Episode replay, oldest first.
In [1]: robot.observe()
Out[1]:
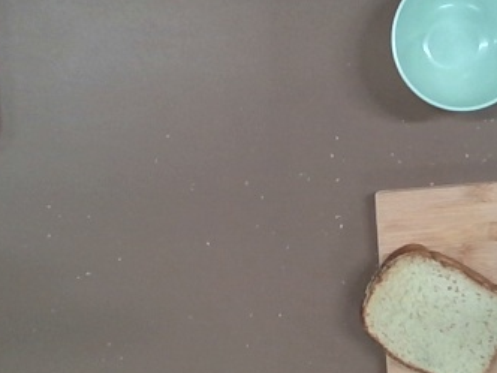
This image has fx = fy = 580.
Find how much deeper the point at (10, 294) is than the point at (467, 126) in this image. 3.7 in
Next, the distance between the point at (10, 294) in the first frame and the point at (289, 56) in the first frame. 14.5 in
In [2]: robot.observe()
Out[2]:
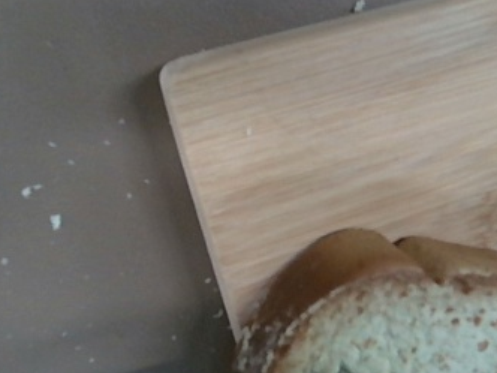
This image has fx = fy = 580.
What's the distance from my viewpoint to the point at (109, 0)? 5.4 in
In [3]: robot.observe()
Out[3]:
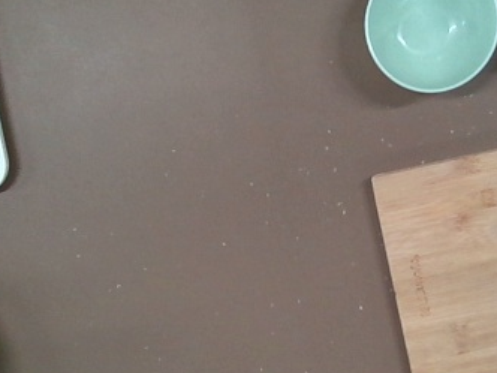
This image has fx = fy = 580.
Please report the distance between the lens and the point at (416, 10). 21.1 in
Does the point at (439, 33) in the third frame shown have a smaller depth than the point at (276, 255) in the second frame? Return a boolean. false
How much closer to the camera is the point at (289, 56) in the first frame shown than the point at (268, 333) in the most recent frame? 3.5 in
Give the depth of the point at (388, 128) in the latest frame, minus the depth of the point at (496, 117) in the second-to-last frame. 16.5 in
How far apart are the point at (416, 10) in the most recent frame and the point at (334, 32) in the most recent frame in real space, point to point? 3.2 in
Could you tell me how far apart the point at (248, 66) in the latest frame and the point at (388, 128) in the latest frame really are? 6.0 in
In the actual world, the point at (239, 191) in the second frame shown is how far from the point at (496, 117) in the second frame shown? 2.9 in
